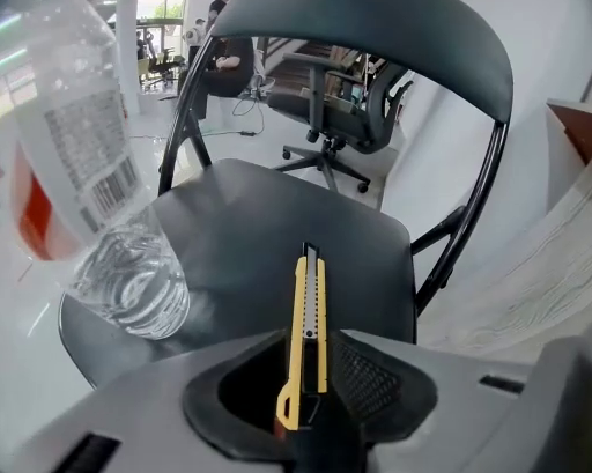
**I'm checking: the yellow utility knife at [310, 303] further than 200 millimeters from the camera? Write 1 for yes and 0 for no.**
0

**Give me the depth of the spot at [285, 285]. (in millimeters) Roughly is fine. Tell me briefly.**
Estimated at 164 millimeters.

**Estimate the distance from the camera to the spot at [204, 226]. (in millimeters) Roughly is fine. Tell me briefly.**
Depth: 197 millimeters.

